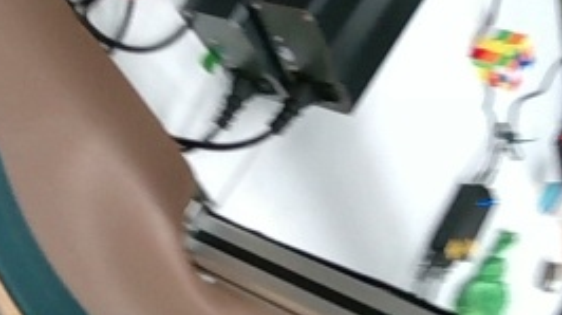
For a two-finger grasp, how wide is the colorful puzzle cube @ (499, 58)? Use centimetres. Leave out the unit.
7.9
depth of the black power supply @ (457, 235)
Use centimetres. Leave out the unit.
113.9
